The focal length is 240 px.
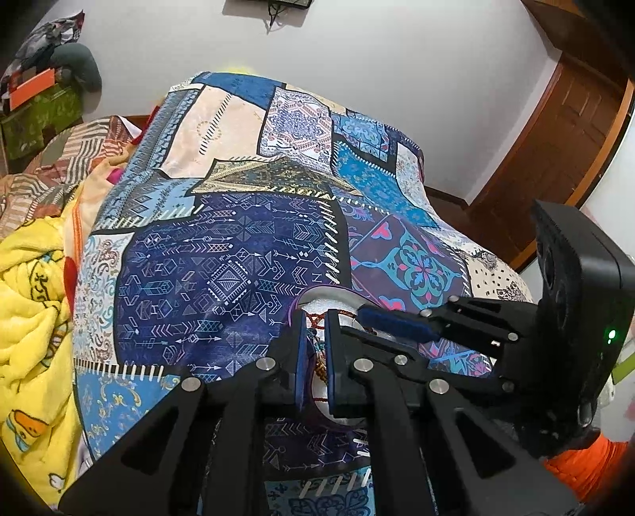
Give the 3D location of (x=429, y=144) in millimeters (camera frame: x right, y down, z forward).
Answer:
(808, -814, 1519)

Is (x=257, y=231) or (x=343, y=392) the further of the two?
(x=257, y=231)

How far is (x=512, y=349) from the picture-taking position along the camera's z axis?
0.325 ft

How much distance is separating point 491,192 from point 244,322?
231.2cm

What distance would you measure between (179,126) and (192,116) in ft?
0.15

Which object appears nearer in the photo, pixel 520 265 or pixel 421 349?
pixel 421 349

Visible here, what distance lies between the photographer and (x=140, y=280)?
16.0 cm

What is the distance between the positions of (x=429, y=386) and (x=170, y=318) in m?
0.16

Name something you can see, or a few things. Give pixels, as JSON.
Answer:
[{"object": "yellow blanket", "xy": [27, 318]}, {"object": "wooden door", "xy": [555, 151]}]

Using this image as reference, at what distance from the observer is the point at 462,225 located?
73.06 inches

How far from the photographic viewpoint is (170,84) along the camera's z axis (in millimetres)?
883

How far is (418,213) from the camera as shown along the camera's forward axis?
54.6 centimetres

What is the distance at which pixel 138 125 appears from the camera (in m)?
0.54

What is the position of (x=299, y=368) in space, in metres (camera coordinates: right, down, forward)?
(-0.007, 0.039, 0.078)

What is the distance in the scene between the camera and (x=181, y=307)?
6.00 inches

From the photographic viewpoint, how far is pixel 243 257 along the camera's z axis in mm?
182

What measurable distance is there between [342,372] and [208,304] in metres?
0.12

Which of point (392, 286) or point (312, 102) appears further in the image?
point (312, 102)
